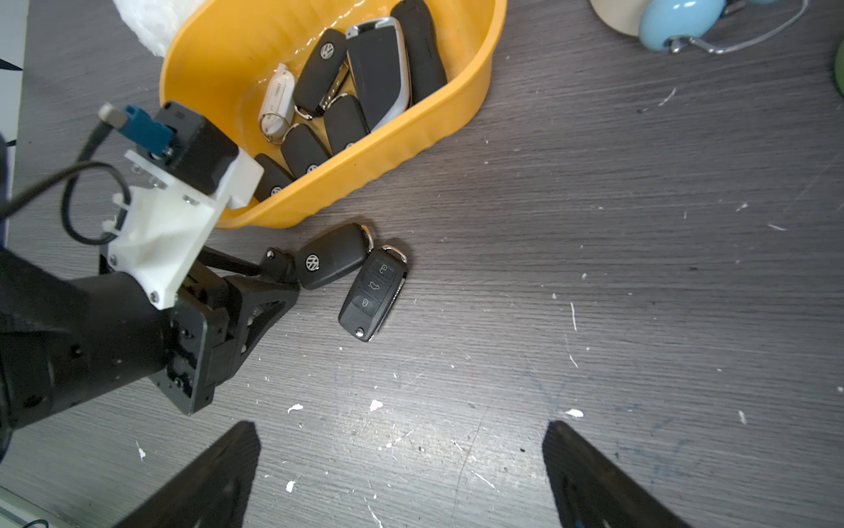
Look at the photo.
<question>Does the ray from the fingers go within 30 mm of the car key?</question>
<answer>Nope.</answer>
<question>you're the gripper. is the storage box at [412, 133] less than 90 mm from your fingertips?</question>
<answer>Nope.</answer>
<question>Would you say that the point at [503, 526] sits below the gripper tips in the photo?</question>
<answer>Yep.</answer>
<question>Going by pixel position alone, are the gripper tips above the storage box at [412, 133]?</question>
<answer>Nope.</answer>
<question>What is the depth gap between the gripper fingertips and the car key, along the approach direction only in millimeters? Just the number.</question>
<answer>145</answer>
